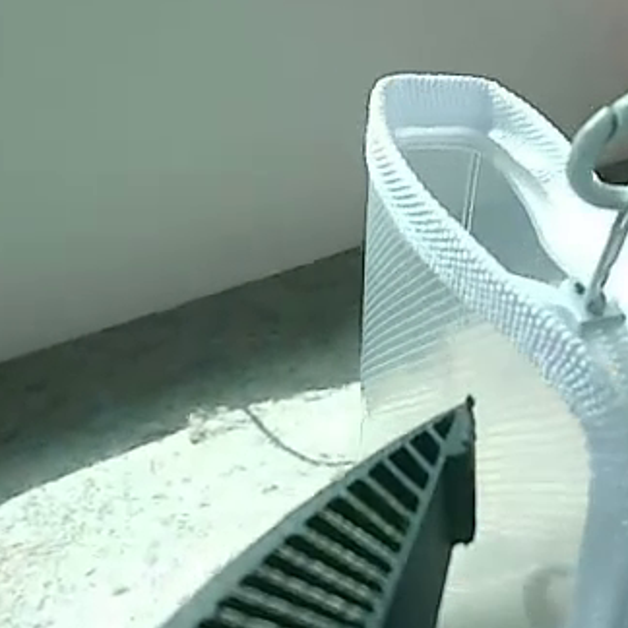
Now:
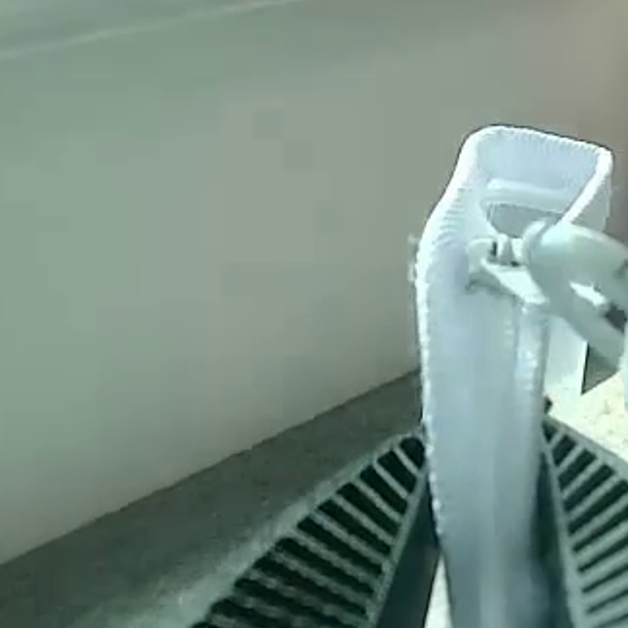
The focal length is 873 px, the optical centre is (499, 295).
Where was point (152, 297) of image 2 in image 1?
[178, 127]
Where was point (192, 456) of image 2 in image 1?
[202, 283]
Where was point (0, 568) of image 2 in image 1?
[18, 362]
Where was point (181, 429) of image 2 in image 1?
[194, 256]
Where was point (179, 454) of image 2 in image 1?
[190, 279]
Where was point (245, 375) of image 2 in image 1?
[259, 213]
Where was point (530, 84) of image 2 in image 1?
out of view
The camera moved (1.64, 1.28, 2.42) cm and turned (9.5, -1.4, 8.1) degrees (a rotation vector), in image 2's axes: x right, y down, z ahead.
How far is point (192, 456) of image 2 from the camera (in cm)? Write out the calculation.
In image 1: (202, 283)
Lens distortion: small
Corrected for the turn = (202, 283) rotated by (-9.5, 1.4, -8.1) degrees = (233, 469)
Disparity in x = 233 - 192 = 41 px
Pixels from centre = 233 - 499 = -266 px
Depth = (focal length * move right - pixels from centre * move ahead) / disparity = (873 * 1.64 - (-266) * 2.42) / 41 = (1431.72 - (-643.72)) / 41 = 2075.44 / 41 = 50.6 cm
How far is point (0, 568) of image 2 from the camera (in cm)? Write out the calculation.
In image 1: (18, 362)
Lens distortion: small
Corrected for the turn = (18, 362) rotated by (-9.5, 1.4, -8.1) degrees = (55, 577)
Disparity in x = 55 - 0 = 55 px
Pixels from centre = 55 - 499 = -444 px
Depth = (focal length * move right - pixels from centre * move ahead) / disparity = (873 * 1.64 - (-444) * 2.42) / 55 = (1431.72 - (-1074.48)) / 55 = 2506.2 / 55 = 45.6 cm
